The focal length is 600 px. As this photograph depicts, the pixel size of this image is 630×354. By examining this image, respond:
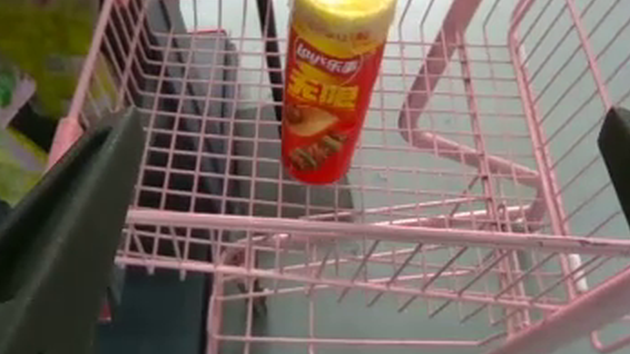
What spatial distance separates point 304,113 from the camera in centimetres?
46.0

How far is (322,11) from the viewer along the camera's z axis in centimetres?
36.6

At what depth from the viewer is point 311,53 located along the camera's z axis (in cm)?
40.2

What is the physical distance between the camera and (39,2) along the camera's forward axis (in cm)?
57.2

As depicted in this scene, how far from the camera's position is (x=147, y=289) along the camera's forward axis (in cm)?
94.6

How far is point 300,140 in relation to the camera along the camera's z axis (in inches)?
19.20

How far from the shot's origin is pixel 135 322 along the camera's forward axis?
3.018 ft

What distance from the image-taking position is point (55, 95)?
641 millimetres

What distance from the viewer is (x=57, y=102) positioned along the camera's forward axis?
65.1cm
